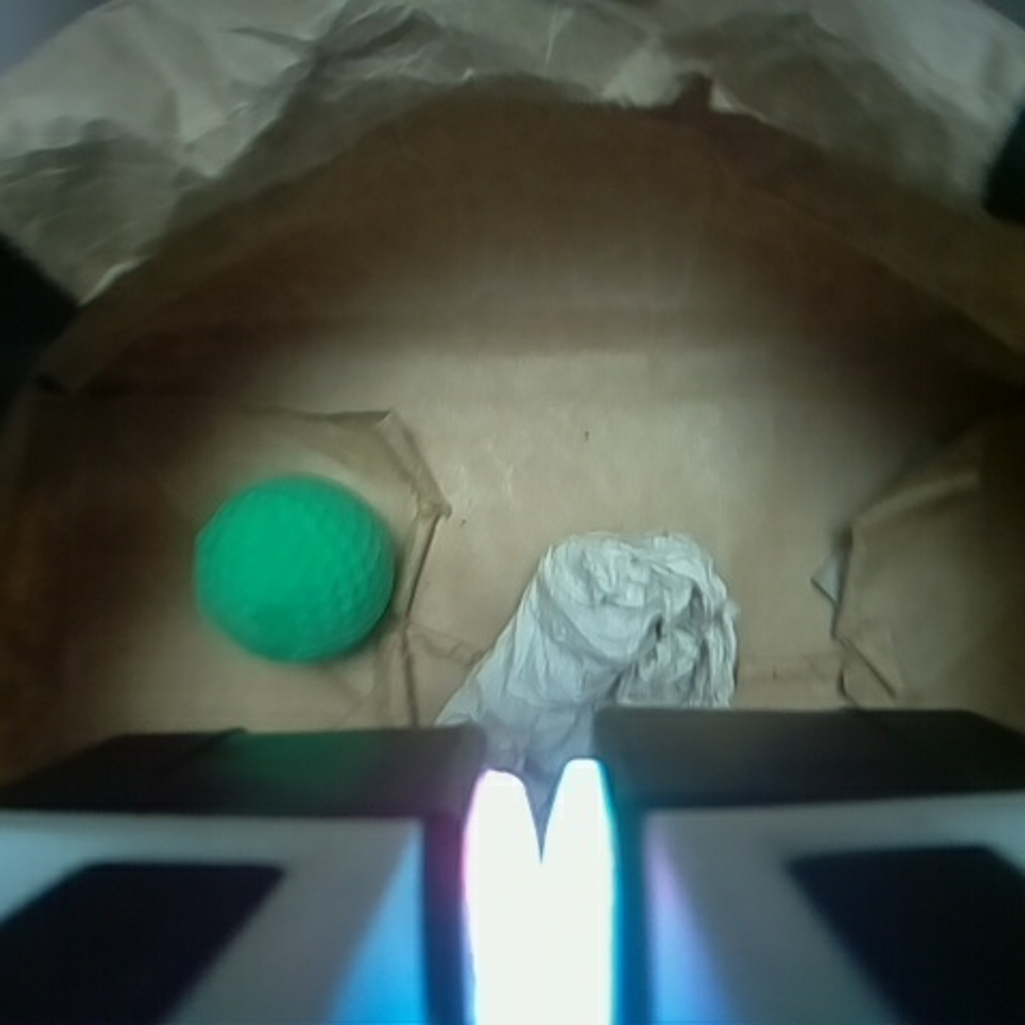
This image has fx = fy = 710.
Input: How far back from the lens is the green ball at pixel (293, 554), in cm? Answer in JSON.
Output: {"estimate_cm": 13.9}
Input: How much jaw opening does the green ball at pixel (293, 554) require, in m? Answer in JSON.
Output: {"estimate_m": 0.040}
